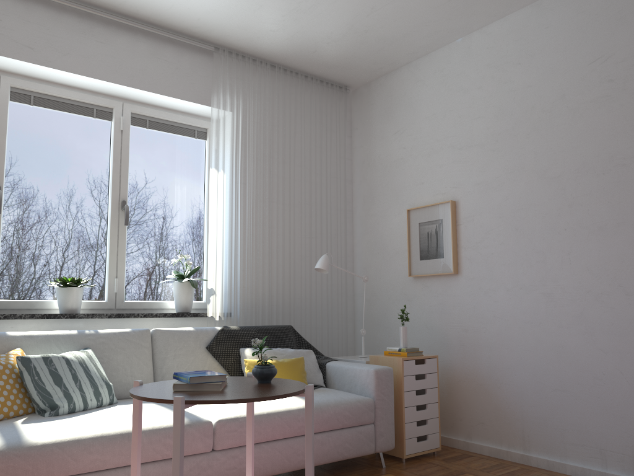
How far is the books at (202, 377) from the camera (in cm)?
193.6
